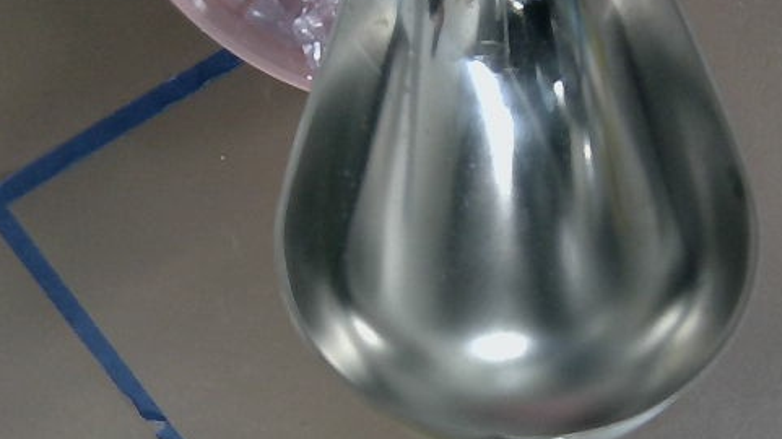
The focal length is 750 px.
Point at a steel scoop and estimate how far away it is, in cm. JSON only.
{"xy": [514, 234], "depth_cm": 12.3}
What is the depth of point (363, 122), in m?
0.132
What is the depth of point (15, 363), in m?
0.358
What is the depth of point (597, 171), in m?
0.127
